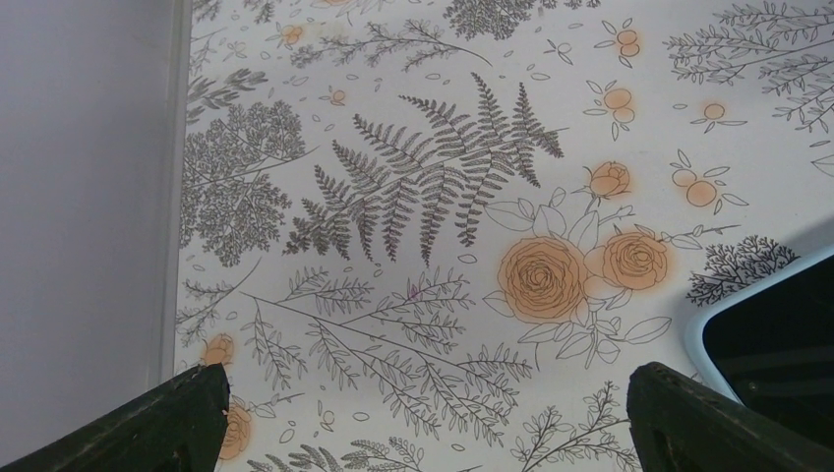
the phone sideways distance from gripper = right by 12.5 cm
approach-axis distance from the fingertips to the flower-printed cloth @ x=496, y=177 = 13.7 cm
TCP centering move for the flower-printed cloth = right by 3.6 cm; up by 0.6 cm
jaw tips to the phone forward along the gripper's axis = 5.6 cm
